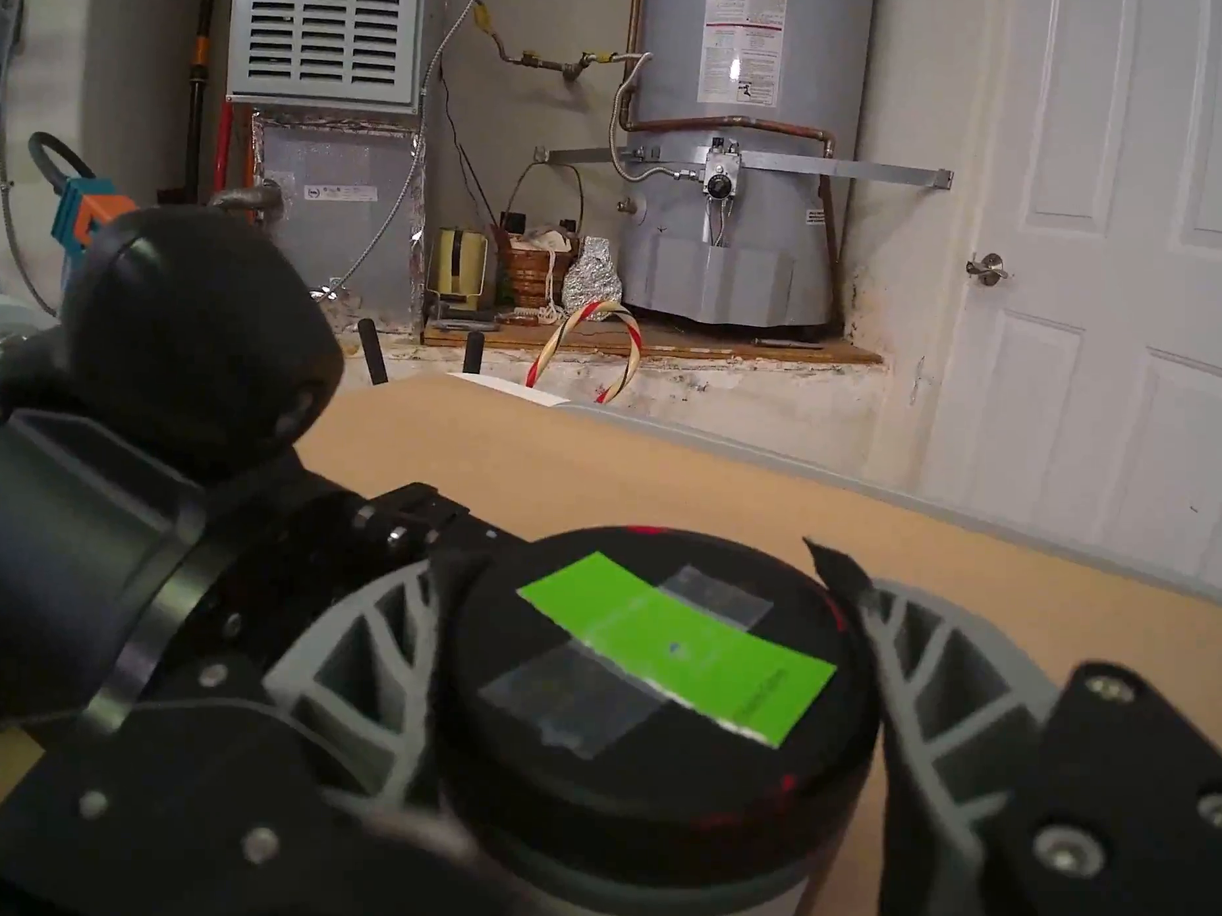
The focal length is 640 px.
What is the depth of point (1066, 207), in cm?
117.2
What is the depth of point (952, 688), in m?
0.09
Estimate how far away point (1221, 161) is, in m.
0.86
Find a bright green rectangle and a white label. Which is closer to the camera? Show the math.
Bright green rectangle: at (753, 685), depth: about 8.9 cm
White label: at (314, 190), depth: about 131.4 cm
Depths: 8.9 < 131.4
Closer: bright green rectangle
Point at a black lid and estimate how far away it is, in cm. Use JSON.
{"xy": [683, 803], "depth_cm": 7.3}
